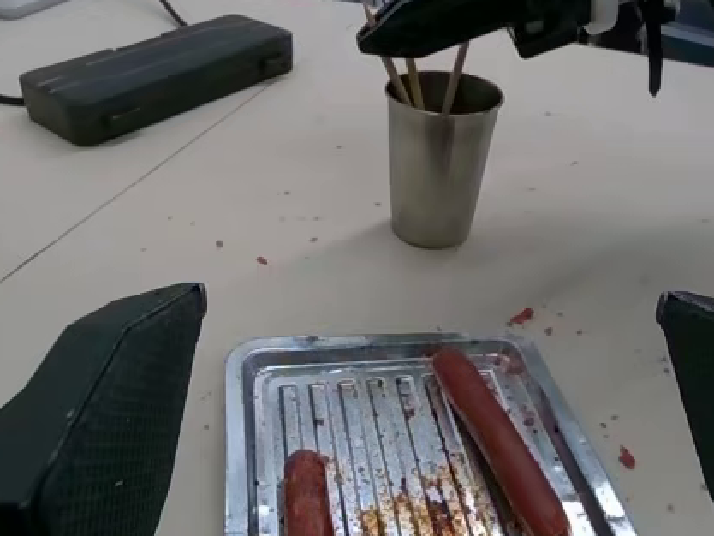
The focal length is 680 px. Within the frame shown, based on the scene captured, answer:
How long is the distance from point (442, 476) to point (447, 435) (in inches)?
0.77

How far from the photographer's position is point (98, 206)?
39.4 cm

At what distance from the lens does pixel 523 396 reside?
0.27 m

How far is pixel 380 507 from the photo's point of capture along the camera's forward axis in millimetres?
230

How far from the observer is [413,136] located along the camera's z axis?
12.85 inches

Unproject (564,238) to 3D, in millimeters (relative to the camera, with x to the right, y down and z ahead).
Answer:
(117, -17, 379)

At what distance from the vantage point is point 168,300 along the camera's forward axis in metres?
0.09

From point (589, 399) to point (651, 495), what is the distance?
48mm

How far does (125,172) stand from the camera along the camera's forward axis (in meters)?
0.43

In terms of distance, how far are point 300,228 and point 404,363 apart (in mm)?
124

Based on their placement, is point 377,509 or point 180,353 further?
point 377,509

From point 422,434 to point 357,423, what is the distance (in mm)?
25

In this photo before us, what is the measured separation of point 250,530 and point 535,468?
0.328 feet

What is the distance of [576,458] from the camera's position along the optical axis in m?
0.24

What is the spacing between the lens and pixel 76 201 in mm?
396

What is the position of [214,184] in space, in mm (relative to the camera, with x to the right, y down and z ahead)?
(-88, -52, 421)

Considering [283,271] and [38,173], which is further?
[38,173]

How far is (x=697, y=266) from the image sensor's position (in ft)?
1.18

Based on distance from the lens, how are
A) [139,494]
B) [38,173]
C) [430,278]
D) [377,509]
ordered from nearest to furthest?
[139,494] < [377,509] < [430,278] < [38,173]

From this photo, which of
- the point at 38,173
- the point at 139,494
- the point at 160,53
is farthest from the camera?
the point at 160,53

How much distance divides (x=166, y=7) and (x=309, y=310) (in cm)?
50.1

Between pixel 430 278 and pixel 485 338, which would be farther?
pixel 430 278

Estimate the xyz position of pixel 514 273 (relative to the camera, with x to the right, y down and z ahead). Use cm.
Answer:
(8.2, 0.3, 35.2)
